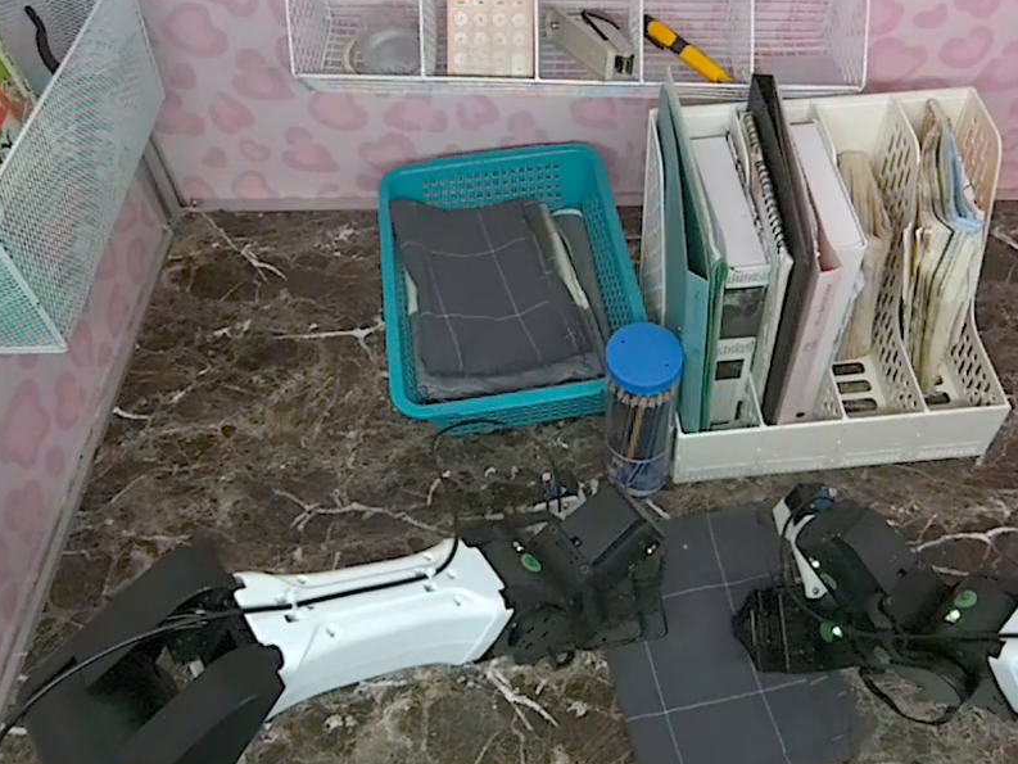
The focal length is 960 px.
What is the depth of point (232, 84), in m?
1.13
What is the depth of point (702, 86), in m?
0.99
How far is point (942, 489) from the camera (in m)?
0.98
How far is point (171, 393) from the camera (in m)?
1.05
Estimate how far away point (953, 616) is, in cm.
63.5
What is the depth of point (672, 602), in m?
0.89
